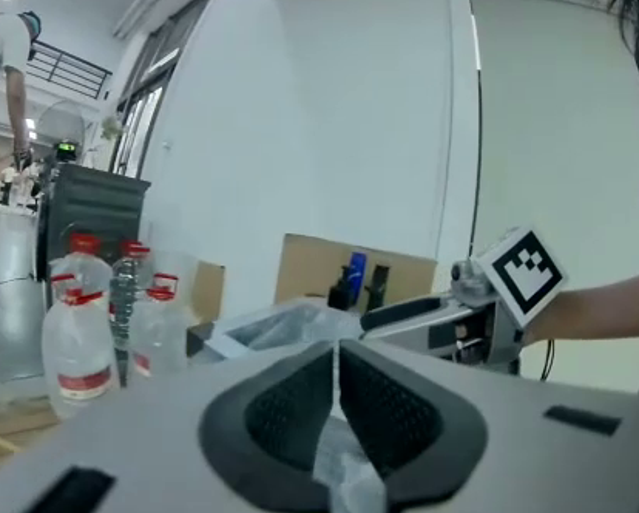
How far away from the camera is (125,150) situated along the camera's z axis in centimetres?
289.7

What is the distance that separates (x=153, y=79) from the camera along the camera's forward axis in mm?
2486

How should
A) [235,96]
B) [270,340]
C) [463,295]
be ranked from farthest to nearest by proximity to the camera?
[235,96] → [270,340] → [463,295]

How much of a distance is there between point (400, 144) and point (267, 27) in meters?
1.323

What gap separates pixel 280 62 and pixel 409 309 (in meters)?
1.418

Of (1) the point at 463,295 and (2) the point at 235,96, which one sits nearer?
(1) the point at 463,295

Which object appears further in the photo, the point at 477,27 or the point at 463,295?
the point at 477,27

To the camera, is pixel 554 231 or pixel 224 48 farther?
pixel 224 48

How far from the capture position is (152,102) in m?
2.565

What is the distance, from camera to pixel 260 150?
1080mm

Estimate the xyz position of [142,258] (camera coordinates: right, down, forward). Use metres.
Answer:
(-0.874, 0.031, 1.025)

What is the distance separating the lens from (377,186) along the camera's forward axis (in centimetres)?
81.1

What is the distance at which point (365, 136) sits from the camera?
32.59 inches

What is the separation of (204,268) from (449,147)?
126.7 cm

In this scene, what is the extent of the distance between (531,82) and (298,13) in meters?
1.368

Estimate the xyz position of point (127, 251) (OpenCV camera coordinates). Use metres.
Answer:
(-0.946, -0.003, 0.988)

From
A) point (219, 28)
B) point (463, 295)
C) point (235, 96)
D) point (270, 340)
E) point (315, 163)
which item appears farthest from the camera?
point (219, 28)

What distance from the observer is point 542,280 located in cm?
14.5

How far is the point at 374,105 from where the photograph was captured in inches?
31.72

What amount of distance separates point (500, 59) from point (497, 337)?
1.273 m

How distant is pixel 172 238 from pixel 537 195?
199.6 cm

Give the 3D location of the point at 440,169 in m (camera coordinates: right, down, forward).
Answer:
(0.416, -0.294, 0.704)

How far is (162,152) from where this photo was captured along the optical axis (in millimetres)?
1598
